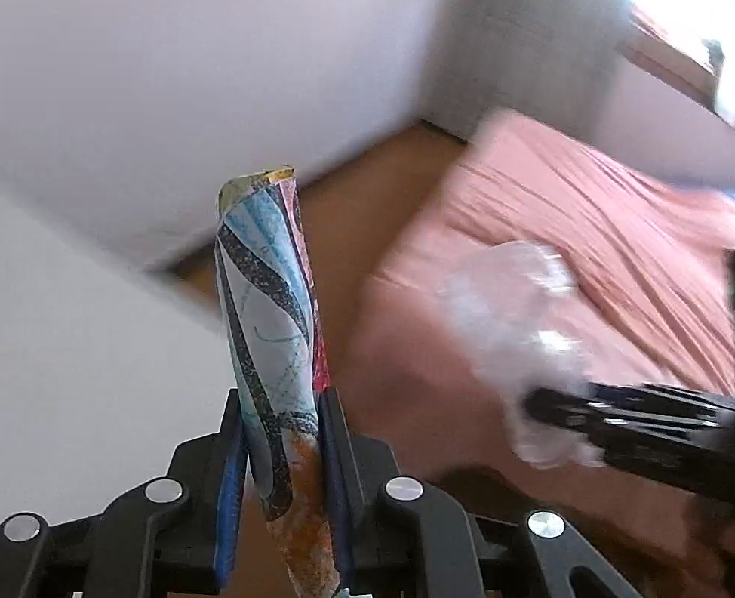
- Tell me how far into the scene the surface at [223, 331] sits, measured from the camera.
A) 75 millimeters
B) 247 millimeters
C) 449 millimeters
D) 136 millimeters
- B
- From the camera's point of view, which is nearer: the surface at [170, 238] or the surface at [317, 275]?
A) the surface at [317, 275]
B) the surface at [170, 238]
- B
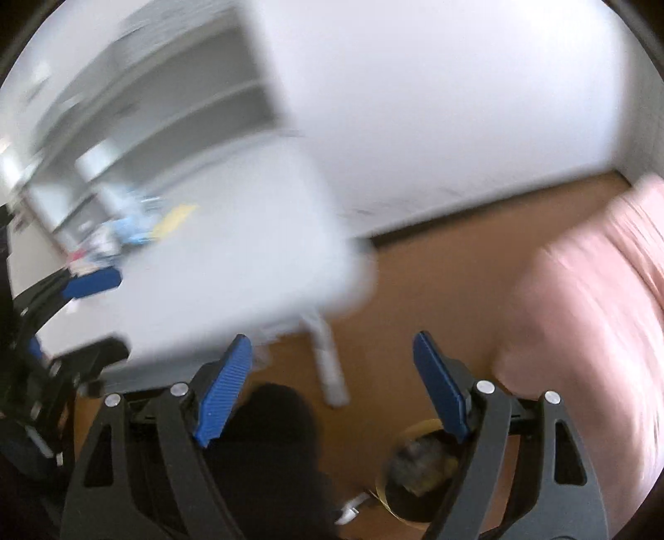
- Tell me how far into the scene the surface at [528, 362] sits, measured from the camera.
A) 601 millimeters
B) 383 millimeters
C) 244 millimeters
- B
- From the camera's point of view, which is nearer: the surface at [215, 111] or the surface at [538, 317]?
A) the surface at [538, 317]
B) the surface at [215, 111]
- A
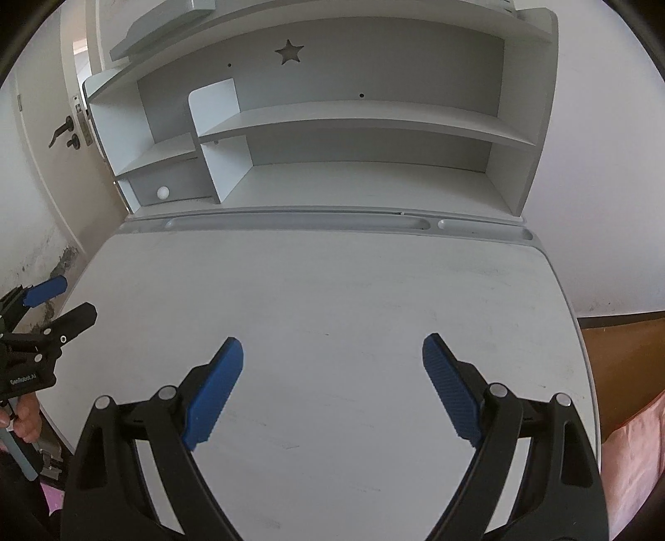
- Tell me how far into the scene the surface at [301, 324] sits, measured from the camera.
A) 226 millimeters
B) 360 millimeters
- A
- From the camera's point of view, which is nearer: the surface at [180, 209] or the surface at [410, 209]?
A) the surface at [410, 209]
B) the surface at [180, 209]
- A
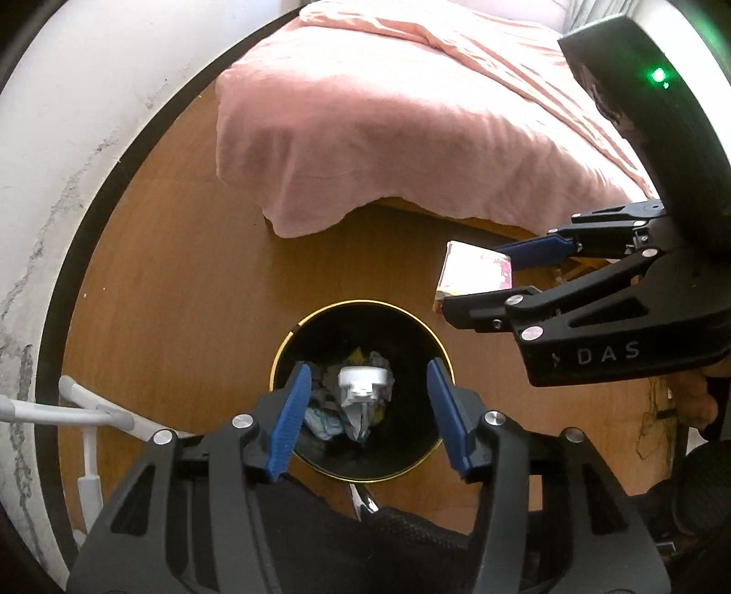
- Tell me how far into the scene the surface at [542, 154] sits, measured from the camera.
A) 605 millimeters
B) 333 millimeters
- B
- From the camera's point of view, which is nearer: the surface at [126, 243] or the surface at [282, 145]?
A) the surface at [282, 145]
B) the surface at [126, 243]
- A
